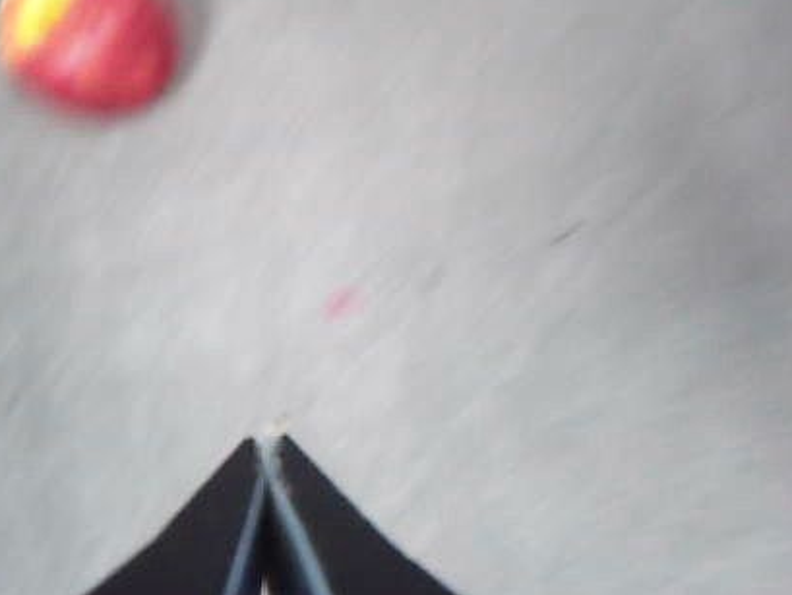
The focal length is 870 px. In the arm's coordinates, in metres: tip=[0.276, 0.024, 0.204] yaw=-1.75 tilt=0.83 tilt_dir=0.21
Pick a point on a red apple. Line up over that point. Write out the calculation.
Red apple: pixel (86, 22)
Going straight down, the gripper lands at: (481, 560)
Offset right in the image ≈ -0.131 m
Offset up in the image ≈ 0.208 m
Image right, in the arm's axes = (cos(yaw), sin(yaw)) = (cos(-1.75), sin(-1.75)) = (-0.178, -0.984)
Image up, in the arm's axes = (-sin(yaw), cos(yaw)) = (0.984, -0.178)
Move = offset right × image right + offset up × image up = -0.131 × (-0.178, -0.984) + 0.208 × (0.984, -0.178) = (0.228, 0.092) m
Goal = tip + move = (0.276, 0.024) + (0.228, 0.092) = (0.504, 0.116) m
Length of the move = √(0.228² + 0.092²) = 0.246 m
Lined up before the move (within 0.02 m)? 0.246 ≥ 0.02, so no
